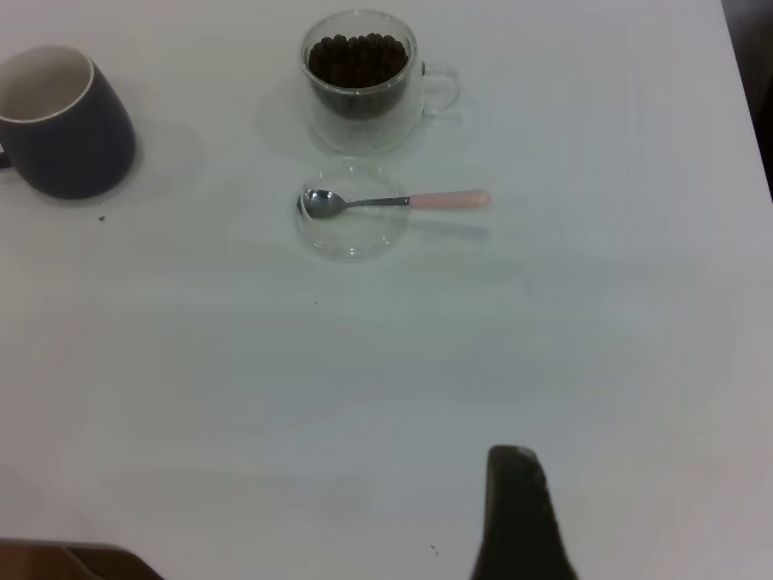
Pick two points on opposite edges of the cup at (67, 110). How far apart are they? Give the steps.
Real size: about 10.8 cm
Edge pixels: (67, 48), (67, 197)
Size in the image = 197 - 48 = 149 px
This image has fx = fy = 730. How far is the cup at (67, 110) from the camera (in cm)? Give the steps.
Distance = focal length * real size / size in the image = 730 * 10.8 / 149 = 52.9 cm
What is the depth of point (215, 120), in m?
0.613
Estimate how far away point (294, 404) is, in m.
0.492
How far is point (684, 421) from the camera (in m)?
0.481
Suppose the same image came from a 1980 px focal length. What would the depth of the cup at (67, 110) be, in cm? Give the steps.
Distance = focal length * real size / size in the image = 1980 * 10.8 / 149 = 143.5 cm
